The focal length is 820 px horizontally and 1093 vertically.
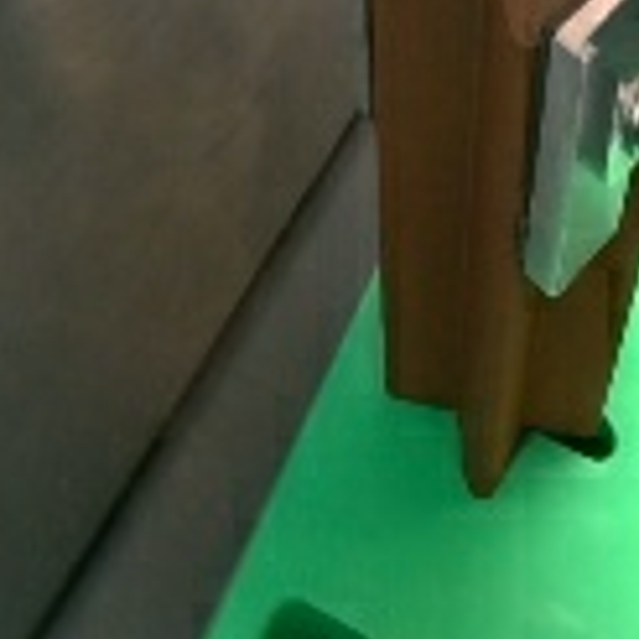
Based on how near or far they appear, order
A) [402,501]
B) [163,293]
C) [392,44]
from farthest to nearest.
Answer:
[163,293]
[402,501]
[392,44]

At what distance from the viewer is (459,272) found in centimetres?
16.7

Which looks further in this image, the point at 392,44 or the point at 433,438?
the point at 433,438

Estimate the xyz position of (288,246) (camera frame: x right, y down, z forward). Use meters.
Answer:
(-0.010, -0.020, 0.297)

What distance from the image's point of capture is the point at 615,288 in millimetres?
155

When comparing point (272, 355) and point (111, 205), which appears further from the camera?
point (272, 355)

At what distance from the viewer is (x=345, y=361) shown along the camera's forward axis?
21.2 centimetres

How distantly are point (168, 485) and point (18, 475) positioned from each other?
0.043 m

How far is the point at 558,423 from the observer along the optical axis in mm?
182

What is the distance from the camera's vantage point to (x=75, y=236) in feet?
0.814

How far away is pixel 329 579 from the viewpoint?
18.5cm

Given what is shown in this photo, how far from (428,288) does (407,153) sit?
27 mm

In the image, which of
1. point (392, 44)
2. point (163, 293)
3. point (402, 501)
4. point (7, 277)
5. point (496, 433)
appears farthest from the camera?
point (163, 293)

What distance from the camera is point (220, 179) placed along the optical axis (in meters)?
0.279

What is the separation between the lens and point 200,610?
0.776 ft

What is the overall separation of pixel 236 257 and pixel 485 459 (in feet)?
0.415

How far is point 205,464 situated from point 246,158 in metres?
0.081

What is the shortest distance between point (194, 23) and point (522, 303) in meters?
0.164

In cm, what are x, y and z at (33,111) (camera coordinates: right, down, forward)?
(-8.0, -4.4, 24.3)

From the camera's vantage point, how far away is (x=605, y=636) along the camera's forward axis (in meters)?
0.172

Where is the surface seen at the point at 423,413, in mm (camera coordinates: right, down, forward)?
(26, 18, 203)

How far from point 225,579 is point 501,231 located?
132 mm

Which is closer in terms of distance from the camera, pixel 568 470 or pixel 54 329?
pixel 568 470
